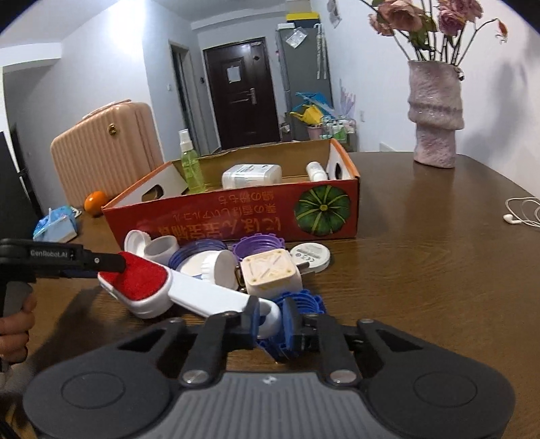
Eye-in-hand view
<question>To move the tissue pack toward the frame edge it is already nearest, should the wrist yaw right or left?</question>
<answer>Right</answer>
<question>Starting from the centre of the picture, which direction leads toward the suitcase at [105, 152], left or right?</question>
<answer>Left</answer>
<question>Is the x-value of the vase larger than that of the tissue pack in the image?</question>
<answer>Yes</answer>
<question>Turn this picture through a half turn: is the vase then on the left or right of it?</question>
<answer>Left</answer>
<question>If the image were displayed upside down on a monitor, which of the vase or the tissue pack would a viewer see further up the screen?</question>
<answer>The tissue pack</answer>
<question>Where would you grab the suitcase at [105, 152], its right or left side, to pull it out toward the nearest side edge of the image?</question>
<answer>Left</answer>
